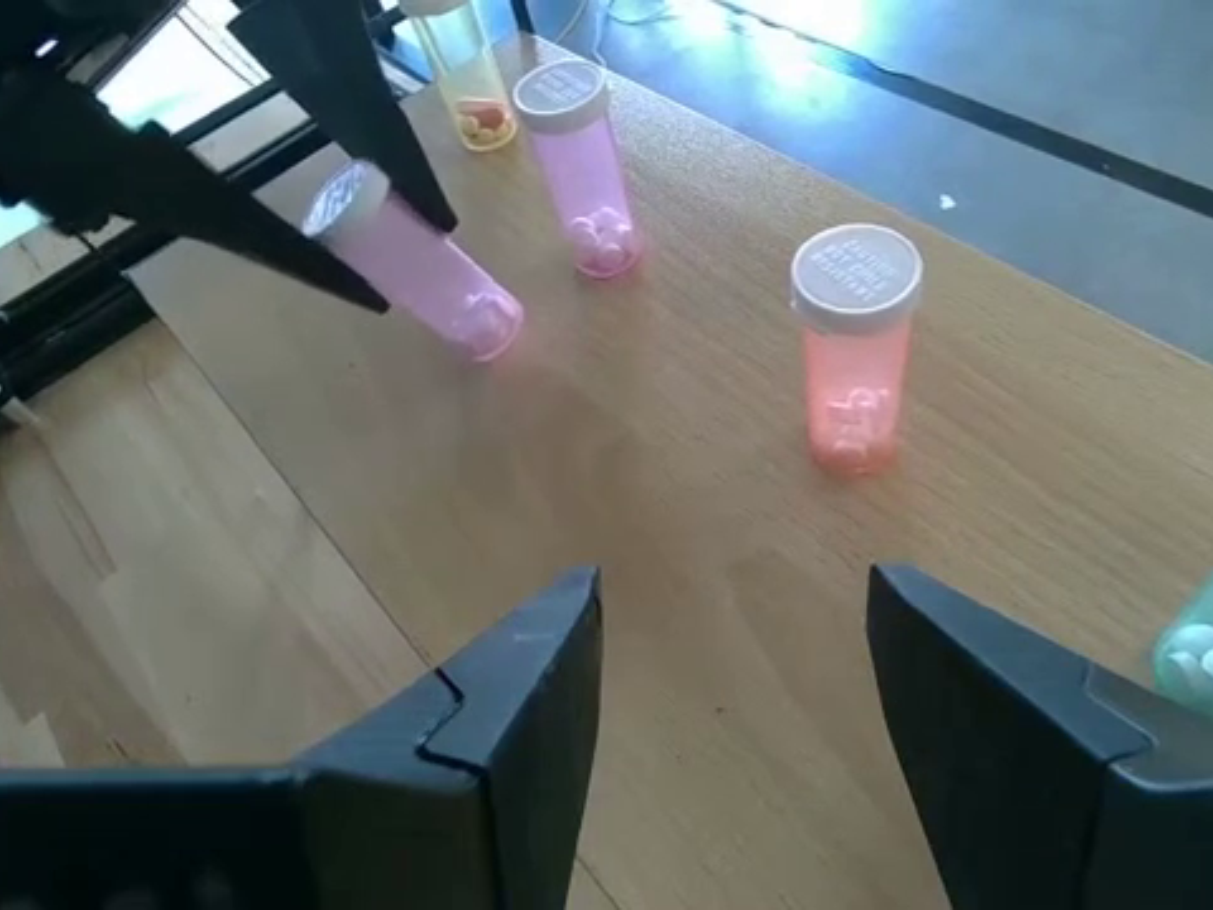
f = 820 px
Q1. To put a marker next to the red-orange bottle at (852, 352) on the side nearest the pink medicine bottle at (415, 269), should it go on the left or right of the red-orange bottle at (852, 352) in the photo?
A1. left

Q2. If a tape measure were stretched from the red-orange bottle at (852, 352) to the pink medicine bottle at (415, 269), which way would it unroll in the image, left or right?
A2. left

